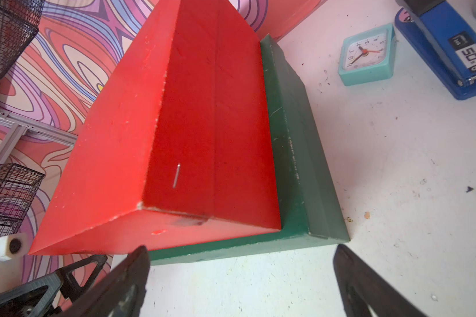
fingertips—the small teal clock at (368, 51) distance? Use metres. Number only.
0.298
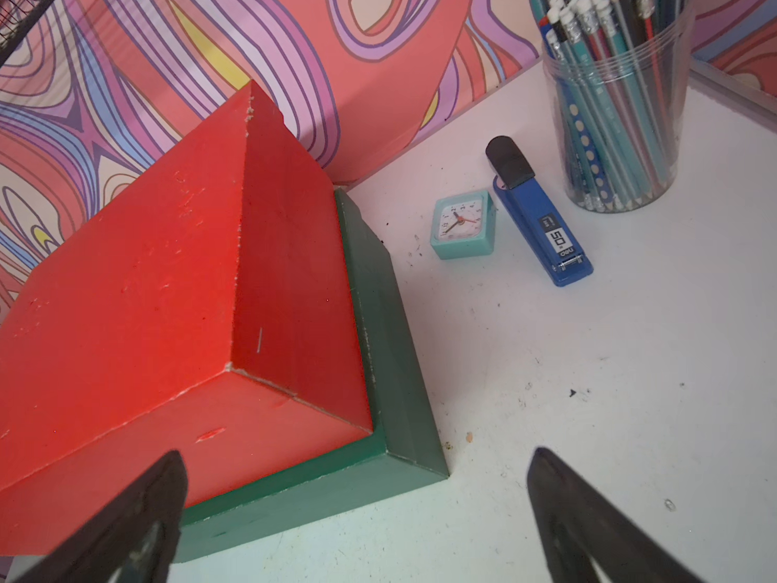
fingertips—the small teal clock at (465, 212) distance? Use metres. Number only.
0.335
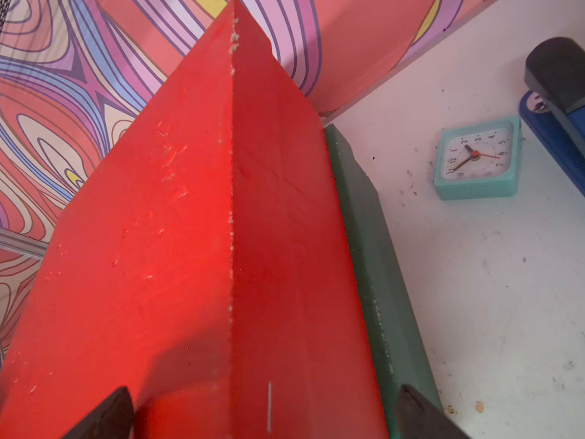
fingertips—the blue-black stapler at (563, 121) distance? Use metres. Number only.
0.290
